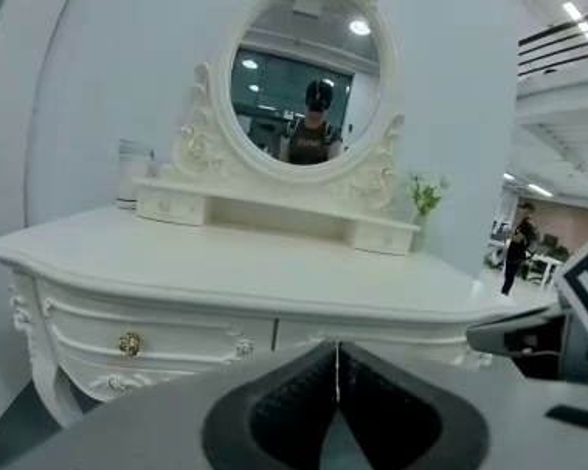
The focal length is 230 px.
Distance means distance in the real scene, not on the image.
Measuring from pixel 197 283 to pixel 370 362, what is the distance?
272 mm

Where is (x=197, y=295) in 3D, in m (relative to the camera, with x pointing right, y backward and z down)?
(-0.120, -0.283, 0.075)

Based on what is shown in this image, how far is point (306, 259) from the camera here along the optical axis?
466mm

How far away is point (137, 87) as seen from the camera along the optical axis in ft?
1.85

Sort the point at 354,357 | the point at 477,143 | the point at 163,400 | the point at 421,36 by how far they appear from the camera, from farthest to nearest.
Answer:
1. the point at 477,143
2. the point at 421,36
3. the point at 354,357
4. the point at 163,400

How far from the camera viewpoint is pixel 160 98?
0.57 metres

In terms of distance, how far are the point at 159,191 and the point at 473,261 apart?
113.9 cm

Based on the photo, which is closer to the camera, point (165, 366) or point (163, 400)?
point (163, 400)

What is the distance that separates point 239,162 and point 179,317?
1.473ft

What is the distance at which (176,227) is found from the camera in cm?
52.1

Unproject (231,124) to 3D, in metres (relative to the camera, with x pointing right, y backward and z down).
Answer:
(-0.175, -0.596, -0.296)

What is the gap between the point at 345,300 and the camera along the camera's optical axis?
31.9cm

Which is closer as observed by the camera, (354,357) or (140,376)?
(354,357)

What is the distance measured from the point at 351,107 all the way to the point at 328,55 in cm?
18.4

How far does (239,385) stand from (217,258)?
34.7cm

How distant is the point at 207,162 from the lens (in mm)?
615

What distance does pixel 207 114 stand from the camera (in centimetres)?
58.2

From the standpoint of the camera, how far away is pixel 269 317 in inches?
12.08

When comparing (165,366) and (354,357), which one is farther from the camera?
(165,366)

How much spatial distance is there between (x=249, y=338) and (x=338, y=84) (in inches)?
27.90

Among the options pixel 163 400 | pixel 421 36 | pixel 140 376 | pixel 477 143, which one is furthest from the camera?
pixel 477 143

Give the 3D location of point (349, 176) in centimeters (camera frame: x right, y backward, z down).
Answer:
(16.2, -65.5, -17.4)

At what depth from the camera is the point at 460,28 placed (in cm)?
55.8
